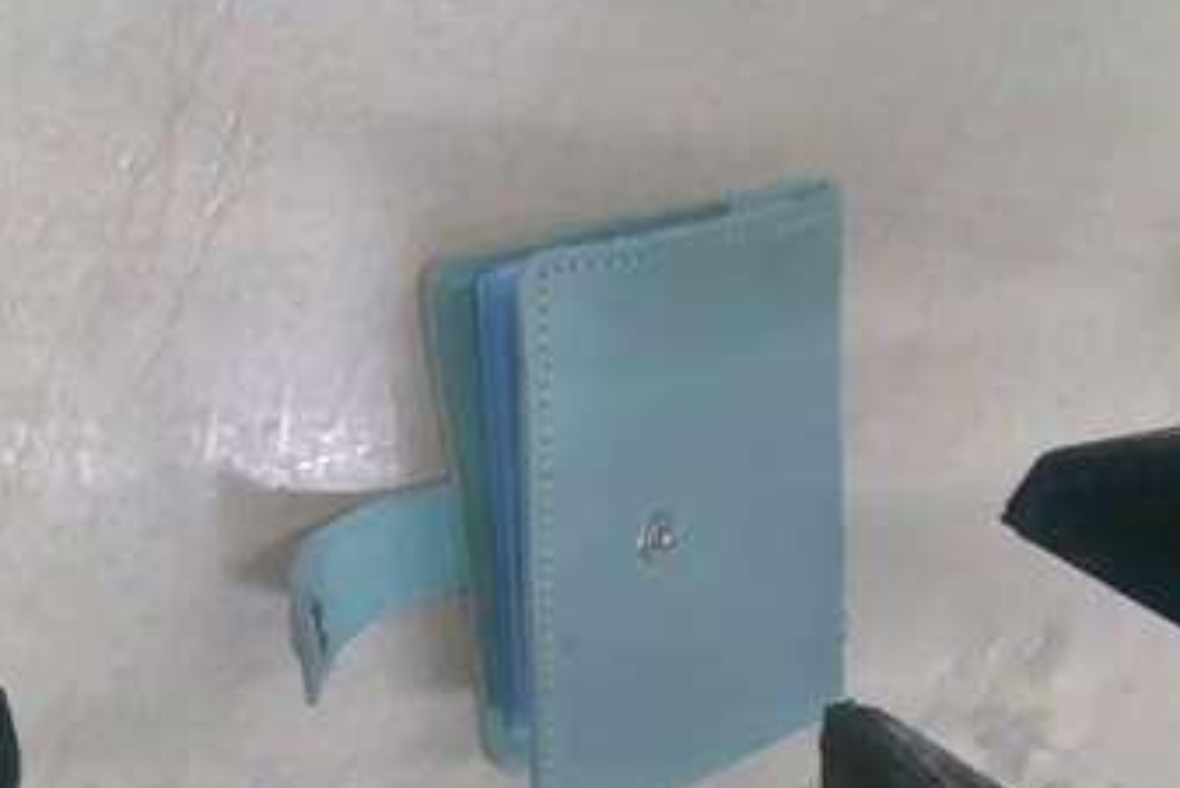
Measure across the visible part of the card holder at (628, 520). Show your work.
True span ≈ 9.3 cm
Edges: (350, 514), (840, 507)
Span in pixels = sqrt((840 - 350)^2 + (514 - 507)^2) = 490 px
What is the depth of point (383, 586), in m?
0.270
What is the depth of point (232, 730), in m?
0.275
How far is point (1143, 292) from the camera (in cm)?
31.2
